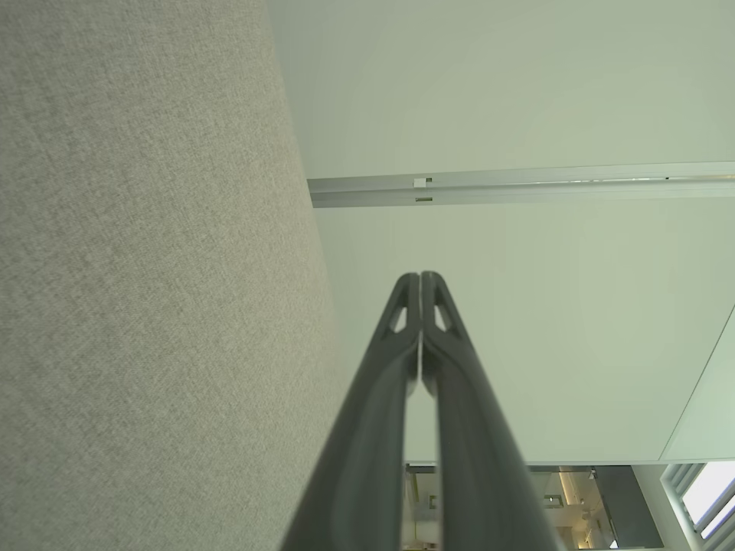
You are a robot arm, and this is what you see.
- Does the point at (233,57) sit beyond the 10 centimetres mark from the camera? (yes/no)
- Yes
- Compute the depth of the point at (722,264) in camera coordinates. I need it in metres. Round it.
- Around 0.72 metres
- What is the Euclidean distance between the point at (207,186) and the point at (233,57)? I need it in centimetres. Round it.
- Around 11 centimetres
